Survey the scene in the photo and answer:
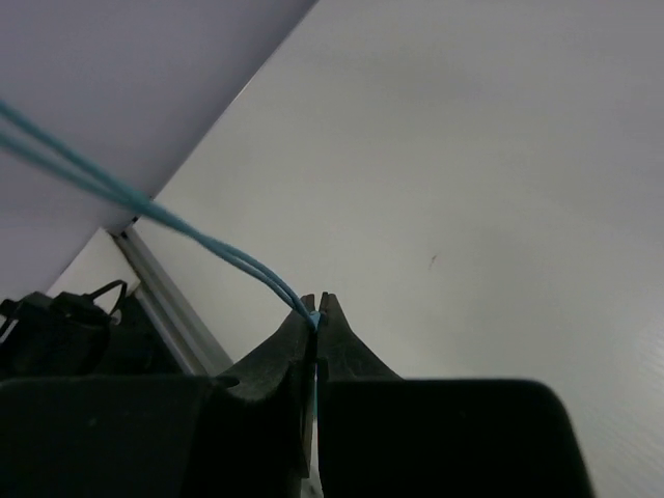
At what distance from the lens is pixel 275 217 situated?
45.3 cm

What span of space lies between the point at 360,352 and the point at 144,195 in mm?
653

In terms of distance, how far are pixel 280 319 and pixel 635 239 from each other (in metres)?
0.29

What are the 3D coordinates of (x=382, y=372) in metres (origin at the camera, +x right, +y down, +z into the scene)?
(0.009, 0.023, 0.079)

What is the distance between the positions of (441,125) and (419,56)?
11.2 cm

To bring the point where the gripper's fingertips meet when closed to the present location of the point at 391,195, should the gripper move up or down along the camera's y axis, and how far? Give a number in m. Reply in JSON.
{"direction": "up", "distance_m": 0.072}

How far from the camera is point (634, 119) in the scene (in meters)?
0.30

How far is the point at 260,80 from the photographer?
0.60 meters

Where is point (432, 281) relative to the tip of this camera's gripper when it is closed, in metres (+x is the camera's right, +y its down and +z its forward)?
(0.083, 0.004, 0.179)

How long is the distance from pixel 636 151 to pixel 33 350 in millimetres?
494

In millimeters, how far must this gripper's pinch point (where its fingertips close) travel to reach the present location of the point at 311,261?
251

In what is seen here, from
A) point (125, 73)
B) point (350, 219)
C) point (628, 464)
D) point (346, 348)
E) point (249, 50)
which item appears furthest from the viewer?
point (249, 50)

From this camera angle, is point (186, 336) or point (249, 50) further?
point (249, 50)

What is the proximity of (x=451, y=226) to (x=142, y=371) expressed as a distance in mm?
343

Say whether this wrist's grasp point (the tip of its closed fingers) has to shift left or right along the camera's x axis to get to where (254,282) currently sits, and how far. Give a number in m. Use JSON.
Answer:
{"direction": "left", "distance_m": 0.077}

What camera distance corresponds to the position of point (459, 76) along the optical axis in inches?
16.13

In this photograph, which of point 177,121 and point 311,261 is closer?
point 311,261

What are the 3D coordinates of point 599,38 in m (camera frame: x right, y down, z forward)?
(0.228, -0.183, 0.348)

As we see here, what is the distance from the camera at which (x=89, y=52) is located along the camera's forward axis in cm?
53.6

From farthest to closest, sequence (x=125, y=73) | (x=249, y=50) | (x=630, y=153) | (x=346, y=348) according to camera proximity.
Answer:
1. (x=249, y=50)
2. (x=125, y=73)
3. (x=630, y=153)
4. (x=346, y=348)

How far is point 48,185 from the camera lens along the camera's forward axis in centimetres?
57.2

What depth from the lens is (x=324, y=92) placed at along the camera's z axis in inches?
20.12

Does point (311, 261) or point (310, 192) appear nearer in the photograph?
point (311, 261)

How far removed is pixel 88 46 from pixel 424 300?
0.54m

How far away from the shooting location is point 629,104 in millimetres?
310

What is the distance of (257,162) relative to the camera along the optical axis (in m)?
0.52

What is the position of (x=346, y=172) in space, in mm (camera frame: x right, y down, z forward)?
(12, -83, 430)
